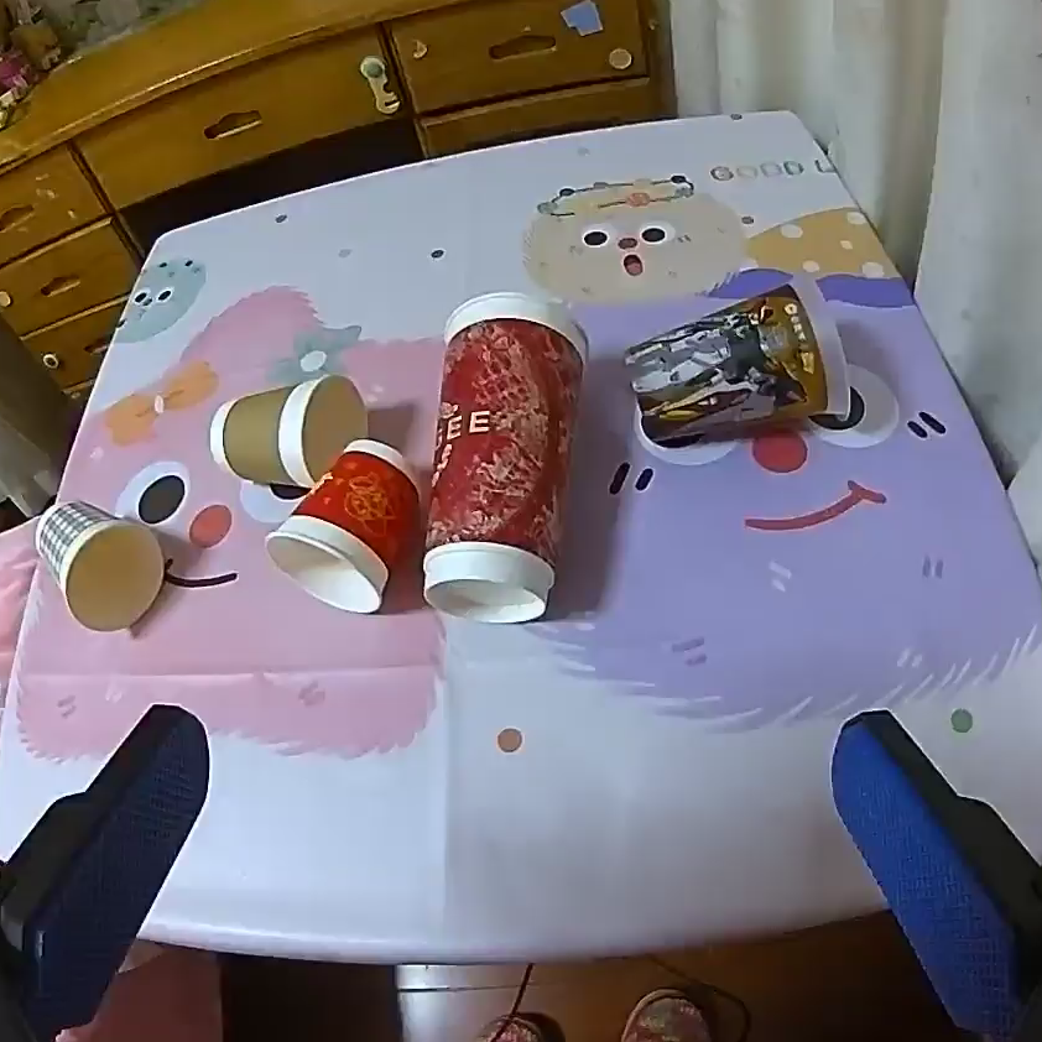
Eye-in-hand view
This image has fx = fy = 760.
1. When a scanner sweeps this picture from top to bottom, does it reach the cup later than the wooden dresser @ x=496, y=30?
yes
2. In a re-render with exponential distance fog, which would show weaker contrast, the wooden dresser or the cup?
the wooden dresser
